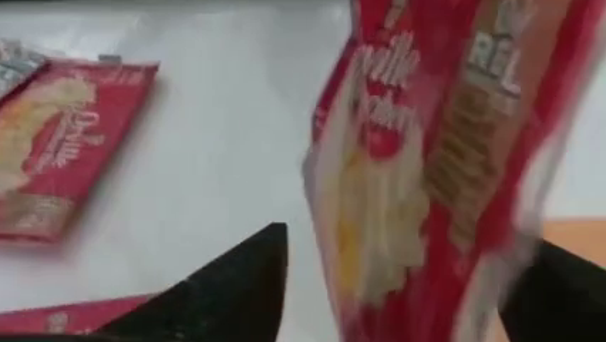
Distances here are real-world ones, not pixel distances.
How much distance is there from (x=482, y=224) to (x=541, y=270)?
21 mm

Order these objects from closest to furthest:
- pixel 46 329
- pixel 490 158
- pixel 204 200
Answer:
1. pixel 490 158
2. pixel 46 329
3. pixel 204 200

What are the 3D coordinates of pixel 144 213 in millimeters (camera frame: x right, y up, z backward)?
(-97, -26, -293)

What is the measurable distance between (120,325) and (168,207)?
23.9cm

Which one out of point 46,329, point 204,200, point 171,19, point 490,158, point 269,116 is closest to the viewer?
point 490,158

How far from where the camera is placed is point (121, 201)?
300mm

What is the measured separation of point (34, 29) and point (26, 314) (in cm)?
29.4

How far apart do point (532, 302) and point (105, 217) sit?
26.8 centimetres

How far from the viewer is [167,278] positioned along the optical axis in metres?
0.26

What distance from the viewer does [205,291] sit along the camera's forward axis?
71 mm

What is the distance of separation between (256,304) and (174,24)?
0.39 meters

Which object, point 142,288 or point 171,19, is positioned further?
point 171,19

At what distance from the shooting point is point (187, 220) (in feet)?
0.94

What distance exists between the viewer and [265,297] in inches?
3.35

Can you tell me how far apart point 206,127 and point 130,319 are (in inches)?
10.98

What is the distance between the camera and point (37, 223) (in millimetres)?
278

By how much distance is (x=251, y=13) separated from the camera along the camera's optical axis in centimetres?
41.7

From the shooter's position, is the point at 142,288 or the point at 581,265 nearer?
the point at 581,265

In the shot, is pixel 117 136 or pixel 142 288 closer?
pixel 142 288

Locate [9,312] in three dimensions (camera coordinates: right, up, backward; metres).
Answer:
(-0.147, -0.071, -0.243)

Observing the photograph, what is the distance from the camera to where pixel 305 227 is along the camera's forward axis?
0.903 ft

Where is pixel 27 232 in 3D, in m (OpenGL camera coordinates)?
(-0.157, -0.035, -0.275)

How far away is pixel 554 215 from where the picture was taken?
10.42 inches
